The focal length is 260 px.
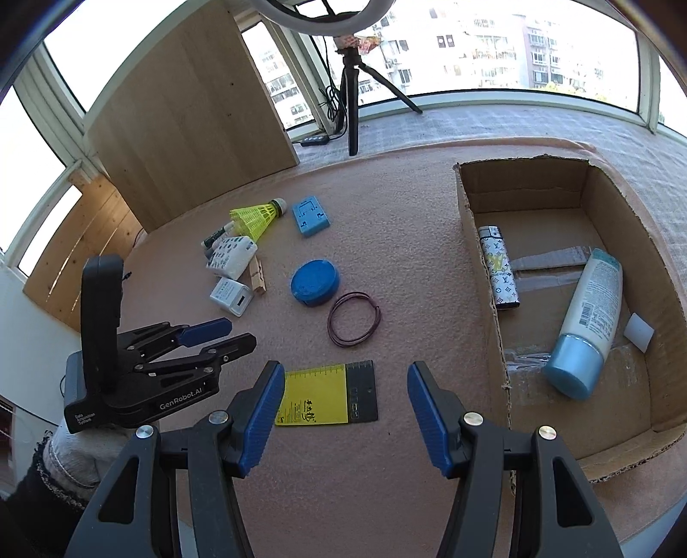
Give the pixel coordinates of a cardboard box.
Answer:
(472, 266)

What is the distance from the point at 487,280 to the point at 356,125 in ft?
1.188

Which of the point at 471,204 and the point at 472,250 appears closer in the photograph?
the point at 472,250

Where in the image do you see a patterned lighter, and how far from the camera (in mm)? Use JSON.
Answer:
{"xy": [498, 271], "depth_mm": 190}

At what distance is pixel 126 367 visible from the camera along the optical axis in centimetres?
14.0

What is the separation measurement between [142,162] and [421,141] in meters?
0.633

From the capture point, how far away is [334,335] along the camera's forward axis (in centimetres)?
23.6

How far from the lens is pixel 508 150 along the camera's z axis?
0.286m

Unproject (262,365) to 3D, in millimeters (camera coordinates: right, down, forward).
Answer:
(-81, 66, 247)

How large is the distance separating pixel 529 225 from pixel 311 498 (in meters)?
0.318

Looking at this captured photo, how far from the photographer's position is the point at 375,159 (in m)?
0.364

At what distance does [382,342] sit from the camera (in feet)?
0.712

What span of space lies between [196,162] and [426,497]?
0.654m

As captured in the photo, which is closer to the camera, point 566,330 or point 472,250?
point 566,330

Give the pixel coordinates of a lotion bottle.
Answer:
(588,309)

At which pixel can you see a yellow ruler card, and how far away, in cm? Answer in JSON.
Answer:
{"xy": [318, 399], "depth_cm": 20.9}

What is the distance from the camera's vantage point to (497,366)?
0.130 m

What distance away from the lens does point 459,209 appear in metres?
0.236

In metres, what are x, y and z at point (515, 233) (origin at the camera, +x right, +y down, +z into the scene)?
(0.167, -0.063, 0.215)

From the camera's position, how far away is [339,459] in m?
0.177

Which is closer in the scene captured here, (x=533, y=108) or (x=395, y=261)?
(x=395, y=261)

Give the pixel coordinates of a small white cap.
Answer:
[639, 331]
